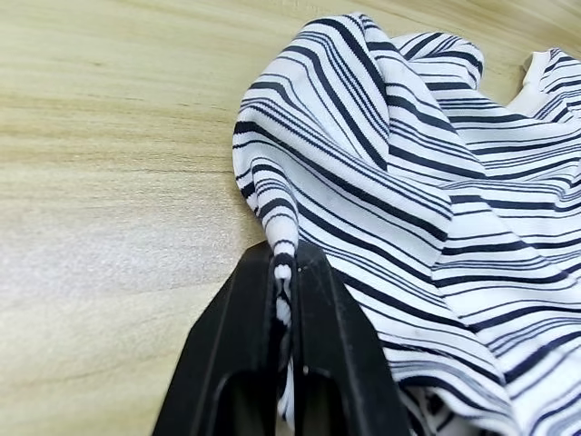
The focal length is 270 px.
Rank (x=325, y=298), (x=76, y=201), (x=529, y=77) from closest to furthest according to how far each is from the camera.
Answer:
(x=325, y=298) → (x=76, y=201) → (x=529, y=77)

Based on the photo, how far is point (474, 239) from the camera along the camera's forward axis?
0.117m

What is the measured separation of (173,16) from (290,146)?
8.5 centimetres

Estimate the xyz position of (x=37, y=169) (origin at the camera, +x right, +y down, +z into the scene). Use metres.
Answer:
(-0.079, -0.020, 0.084)

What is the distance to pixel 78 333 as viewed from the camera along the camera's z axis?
0.075 m

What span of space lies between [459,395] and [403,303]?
0.030 m

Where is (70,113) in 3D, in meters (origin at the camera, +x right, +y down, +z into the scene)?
(-0.076, -0.041, 0.093)

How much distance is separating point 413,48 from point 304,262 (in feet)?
0.500

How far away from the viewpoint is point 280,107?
10.2 centimetres

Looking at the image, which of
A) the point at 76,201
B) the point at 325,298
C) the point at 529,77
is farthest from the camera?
the point at 529,77

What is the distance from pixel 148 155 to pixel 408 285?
0.346 feet

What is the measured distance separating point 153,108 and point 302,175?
0.062m

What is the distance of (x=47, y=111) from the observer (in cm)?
9.1

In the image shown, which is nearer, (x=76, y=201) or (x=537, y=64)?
(x=76, y=201)

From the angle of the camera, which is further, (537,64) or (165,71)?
(537,64)

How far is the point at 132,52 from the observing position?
108 millimetres

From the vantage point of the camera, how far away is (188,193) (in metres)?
0.098

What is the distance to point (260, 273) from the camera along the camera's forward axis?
0.230 feet

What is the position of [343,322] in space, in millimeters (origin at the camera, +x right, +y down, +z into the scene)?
(11, 20, 61)

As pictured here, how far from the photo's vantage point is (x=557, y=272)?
4.99 inches

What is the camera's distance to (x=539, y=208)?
0.472 feet

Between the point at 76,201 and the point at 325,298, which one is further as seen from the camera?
the point at 76,201
